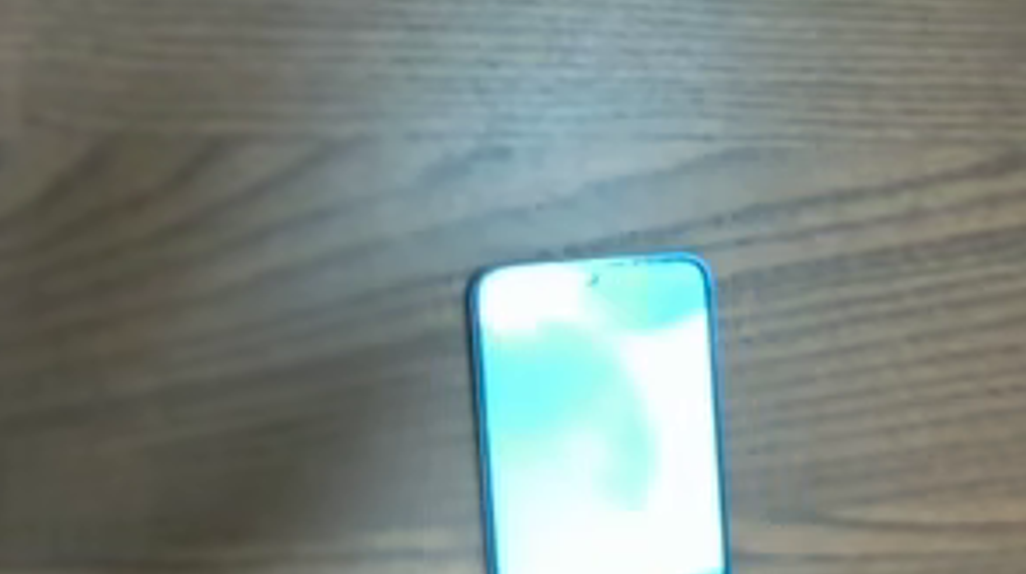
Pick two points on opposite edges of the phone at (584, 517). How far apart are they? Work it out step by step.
Actual size ≈ 7.4 cm
Endpoints: (487, 524), (721, 508)
Size in the image = sqrt((721 - 487)^2 + (524 - 508)^2) = 235 px
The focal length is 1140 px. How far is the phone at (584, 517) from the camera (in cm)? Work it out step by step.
Distance = focal length * actual size / size in the image = 1140 * 7.4 / 235 = 35.9 cm
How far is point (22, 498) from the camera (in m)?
0.325
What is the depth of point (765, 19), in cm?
37.0
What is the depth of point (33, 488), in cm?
32.5
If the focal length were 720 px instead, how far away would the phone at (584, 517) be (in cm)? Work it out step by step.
Distance = focal length * actual size / size in the image = 720 * 7.4 / 235 = 22.7 cm
